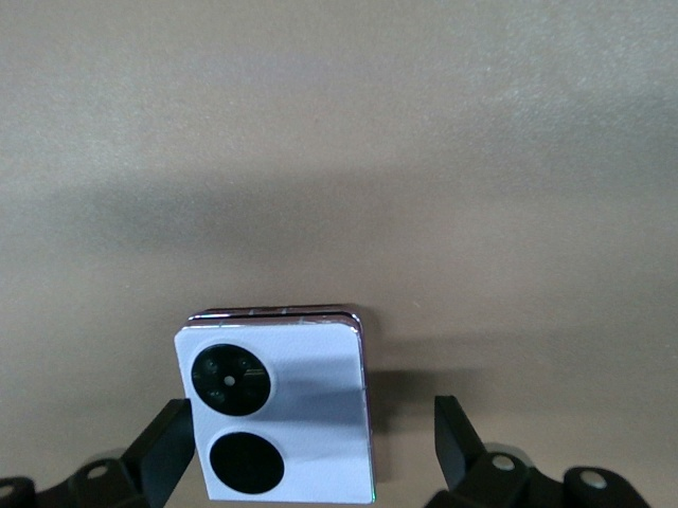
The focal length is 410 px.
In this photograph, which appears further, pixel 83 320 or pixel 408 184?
pixel 83 320

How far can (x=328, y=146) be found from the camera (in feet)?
0.48

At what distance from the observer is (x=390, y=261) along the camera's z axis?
0.511 feet

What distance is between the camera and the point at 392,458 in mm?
179

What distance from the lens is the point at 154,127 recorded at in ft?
0.50

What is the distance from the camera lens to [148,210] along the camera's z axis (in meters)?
0.16

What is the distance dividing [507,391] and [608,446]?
47 mm

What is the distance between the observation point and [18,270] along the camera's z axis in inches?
6.97

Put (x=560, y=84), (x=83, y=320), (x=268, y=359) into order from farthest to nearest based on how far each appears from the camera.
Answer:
(x=83, y=320)
(x=268, y=359)
(x=560, y=84)

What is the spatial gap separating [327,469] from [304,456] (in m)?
0.01

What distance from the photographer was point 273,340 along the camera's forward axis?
15.3 centimetres

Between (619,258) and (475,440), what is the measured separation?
8.5 cm

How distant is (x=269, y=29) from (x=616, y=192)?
13.1 cm

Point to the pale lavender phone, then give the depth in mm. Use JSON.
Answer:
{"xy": [278, 406], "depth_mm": 159}

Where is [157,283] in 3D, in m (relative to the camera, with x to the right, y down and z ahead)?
(-0.077, 0.011, 0.170)

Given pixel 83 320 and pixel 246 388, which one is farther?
pixel 83 320

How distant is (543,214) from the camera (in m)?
0.14

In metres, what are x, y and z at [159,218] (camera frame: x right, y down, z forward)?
(-0.072, -0.015, 0.162)
